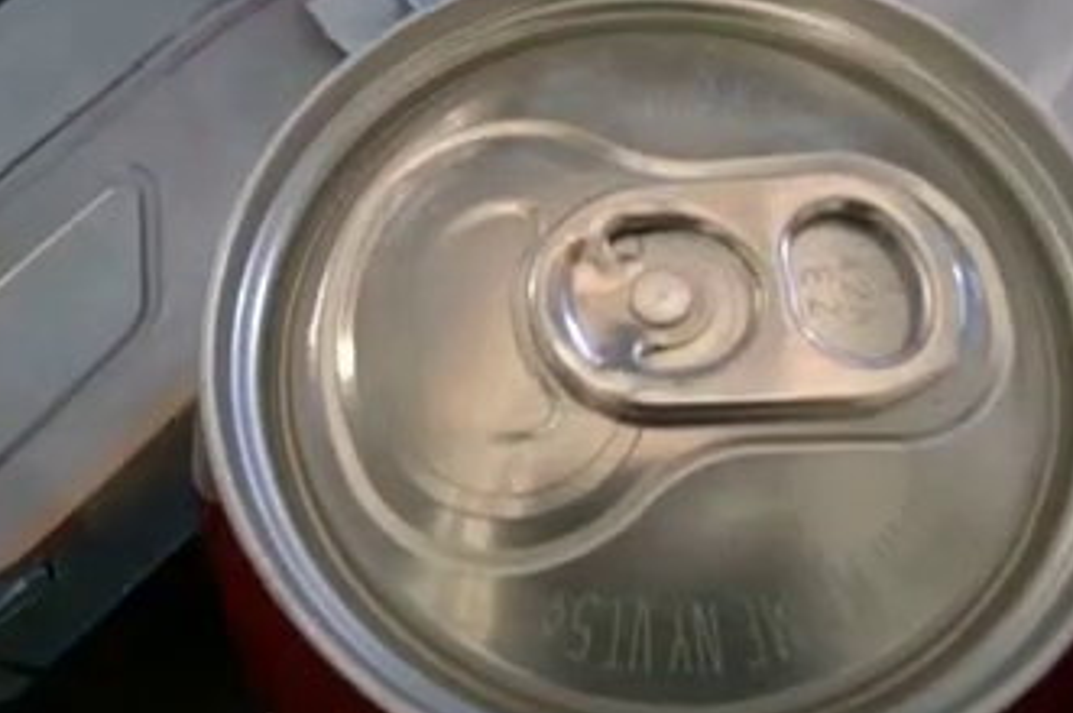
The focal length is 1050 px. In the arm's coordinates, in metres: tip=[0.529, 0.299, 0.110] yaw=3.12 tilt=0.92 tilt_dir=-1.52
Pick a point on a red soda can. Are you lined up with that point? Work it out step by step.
Red soda can: pixel (666, 351)
Going straight down, the gripper lands at: (592, 479)
Error right in the picture ~ 0.004 m
Error up in the picture ~ -0.013 m, ignoring height (the point only appears above the landing spot because of the viewpoint)
Picture right, in the arm's axes = (cos(yaw), sin(yaw)) = (cos(3.12), sin(3.12)) = (-1.000, 0.022)
Picture up, in the arm's axes = (-sin(yaw), cos(yaw)) = (-0.022, -1.000)
Move = error right * picture right + error up * picture up = 0.004 * (-1.000, 0.022) + (-0.013) * (-0.022, -1.000) = (-0.004, 0.013) m
Goal = tip + move = (0.529, 0.299) + (-0.004, 0.013) = (0.525, 0.312) m
Distance to move = sqrt((-0.004)**2 + 0.013**2) = 0.014 m
Lined up (within 0.02 m)? 0.014 < 0.02, so yes
